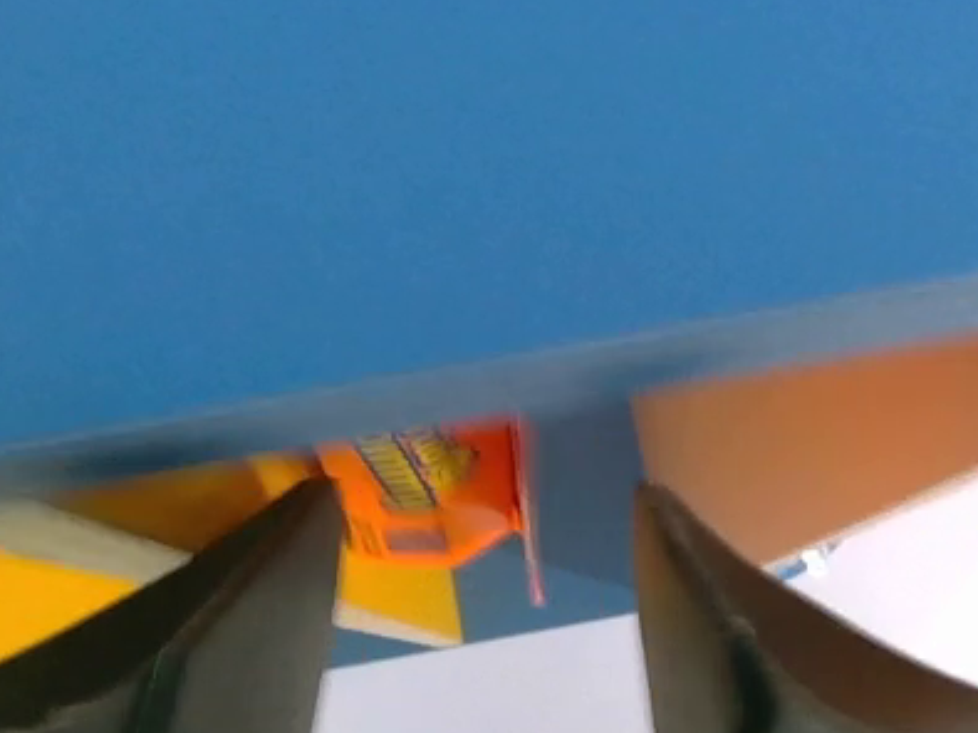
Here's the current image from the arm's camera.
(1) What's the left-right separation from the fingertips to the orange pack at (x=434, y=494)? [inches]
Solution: left 0.5 in
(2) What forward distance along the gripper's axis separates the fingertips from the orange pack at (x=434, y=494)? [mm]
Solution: 31 mm
